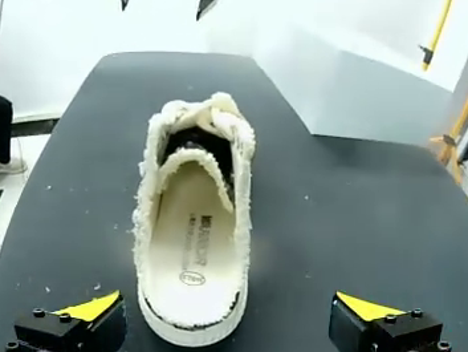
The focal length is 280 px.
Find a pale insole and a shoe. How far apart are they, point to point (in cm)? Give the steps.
Pale insole: pixel (192, 278), depth ≈ 18.3 cm
Shoe: pixel (192, 211), depth ≈ 22.6 cm
Offset in the image plane ≈ 4.3 cm
Depth offset = 22.6 - 18.3 = 4.3 cm
Total distance = √(offset in the image plane² + depth offset²) = √(4.3² + 4.3²) = 6.1 cm
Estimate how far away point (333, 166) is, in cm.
35.8
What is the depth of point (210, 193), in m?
0.238
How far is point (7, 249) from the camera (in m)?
0.196
